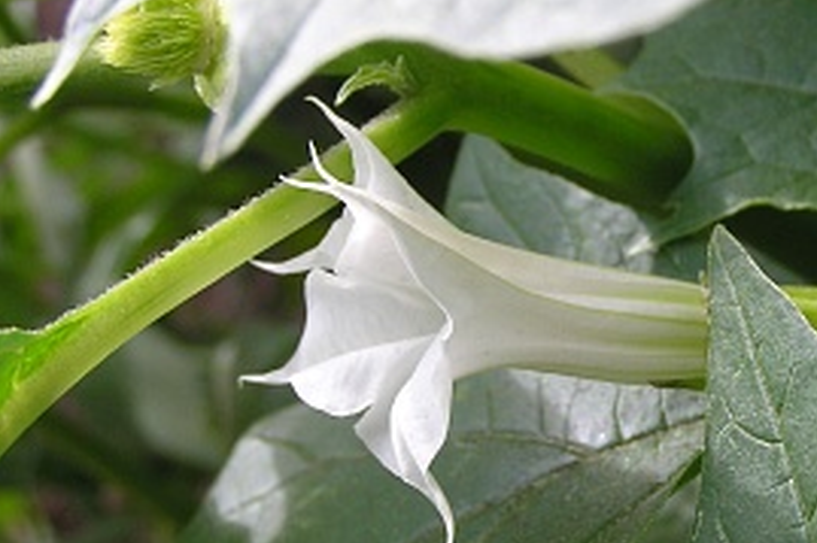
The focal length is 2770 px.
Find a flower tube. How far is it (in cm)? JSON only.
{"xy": [460, 317], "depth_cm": 25.5}
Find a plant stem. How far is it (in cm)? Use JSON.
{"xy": [220, 250], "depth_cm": 25.7}
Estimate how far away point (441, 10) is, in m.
0.194
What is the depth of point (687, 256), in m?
0.301
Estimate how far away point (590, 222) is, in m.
0.312
